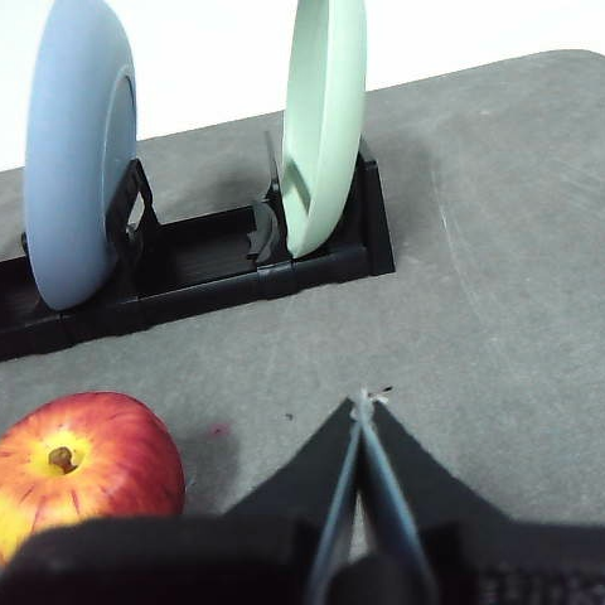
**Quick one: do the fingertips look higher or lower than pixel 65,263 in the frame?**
The fingertips are lower in the frame.

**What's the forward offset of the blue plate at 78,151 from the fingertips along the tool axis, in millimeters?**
178 millimeters in the pointing direction.

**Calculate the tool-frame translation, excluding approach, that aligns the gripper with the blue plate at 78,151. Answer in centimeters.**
Move the gripper 14.4 centimeters to the left and 3.9 centimeters up.

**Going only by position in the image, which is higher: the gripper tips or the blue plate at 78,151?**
In the image, the blue plate at 78,151 appears higher than the gripper tips.

